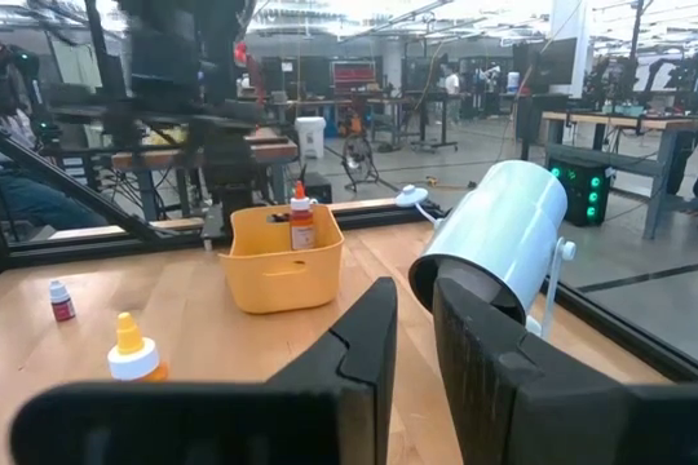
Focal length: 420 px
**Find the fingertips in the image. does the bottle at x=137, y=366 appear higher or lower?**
Lower.

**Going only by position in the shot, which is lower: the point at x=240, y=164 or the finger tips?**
The finger tips.

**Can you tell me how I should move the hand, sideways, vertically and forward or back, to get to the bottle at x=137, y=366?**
Left: 0.157 m, down: 0.111 m, forward: 0.113 m.

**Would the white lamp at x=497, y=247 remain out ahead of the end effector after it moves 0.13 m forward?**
Yes.

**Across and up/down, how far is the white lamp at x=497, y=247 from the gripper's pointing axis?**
Right: 0.085 m, down: 0.076 m.

